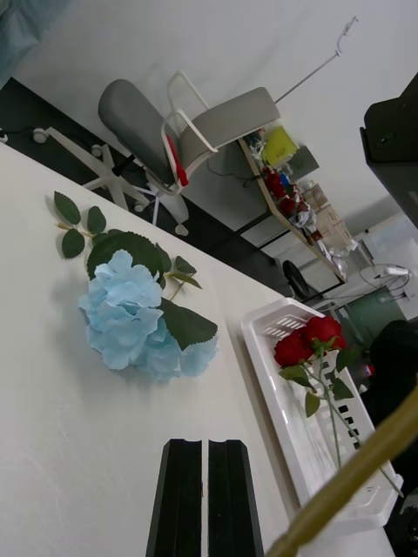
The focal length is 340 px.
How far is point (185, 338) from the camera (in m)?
0.332
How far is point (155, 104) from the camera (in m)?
2.008
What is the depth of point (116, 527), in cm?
29.2
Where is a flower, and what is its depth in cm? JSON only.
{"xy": [293, 349], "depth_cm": 71.1}
